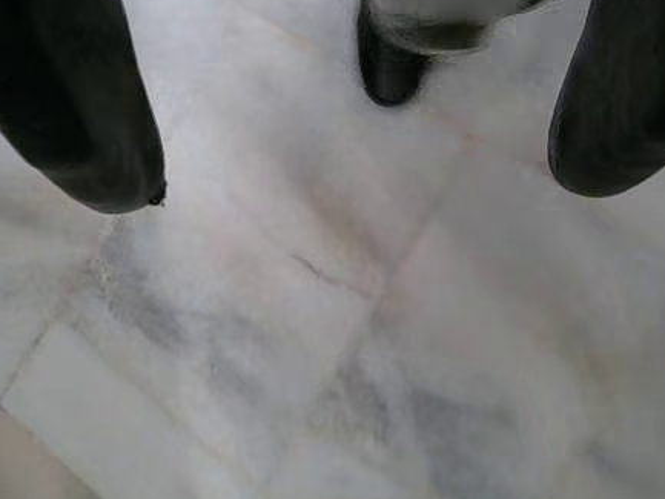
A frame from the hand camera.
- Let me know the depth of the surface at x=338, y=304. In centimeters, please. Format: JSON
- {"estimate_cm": 64.9}
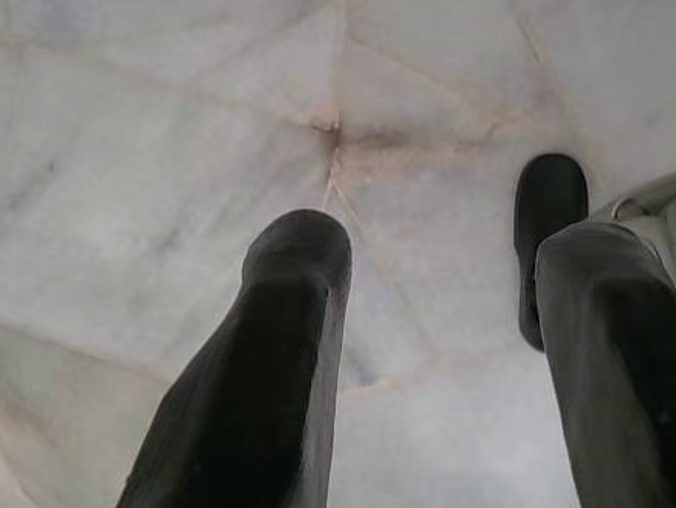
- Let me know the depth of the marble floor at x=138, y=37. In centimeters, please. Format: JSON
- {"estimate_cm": 64.9}
